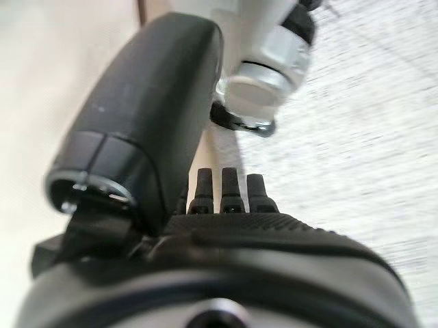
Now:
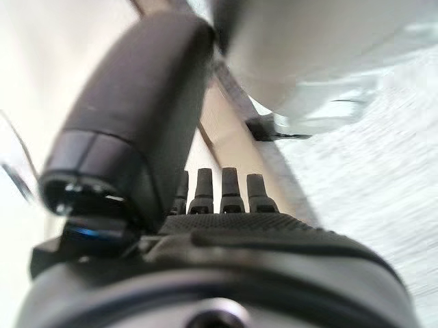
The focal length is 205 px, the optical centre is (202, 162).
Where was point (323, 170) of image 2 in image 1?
[271, 173]
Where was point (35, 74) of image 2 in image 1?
out of view
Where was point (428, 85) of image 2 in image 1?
[389, 118]
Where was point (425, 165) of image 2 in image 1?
[364, 194]
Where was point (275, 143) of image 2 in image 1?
[235, 134]
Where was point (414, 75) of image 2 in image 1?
[379, 105]
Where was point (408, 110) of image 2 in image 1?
[365, 137]
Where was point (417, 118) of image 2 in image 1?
[370, 147]
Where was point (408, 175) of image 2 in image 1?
[346, 199]
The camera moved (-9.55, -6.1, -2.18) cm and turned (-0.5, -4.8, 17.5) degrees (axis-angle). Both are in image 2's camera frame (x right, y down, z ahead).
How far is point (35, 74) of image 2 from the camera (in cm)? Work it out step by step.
In image 1: out of view, so can't triangulate
Depth by eye ≈ 36.4 cm
